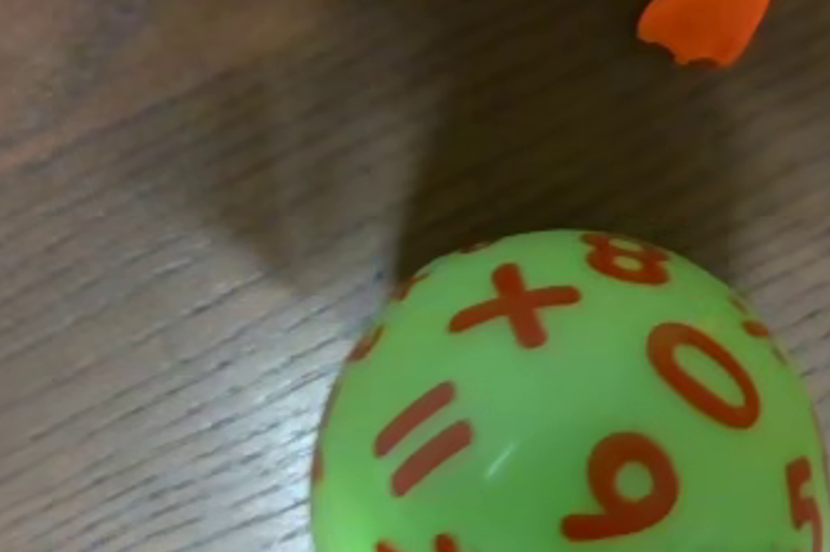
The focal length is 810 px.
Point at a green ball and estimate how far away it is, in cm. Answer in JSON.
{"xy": [570, 496], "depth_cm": 7.5}
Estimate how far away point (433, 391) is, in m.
0.08
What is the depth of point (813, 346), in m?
0.14
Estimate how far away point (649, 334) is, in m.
0.08
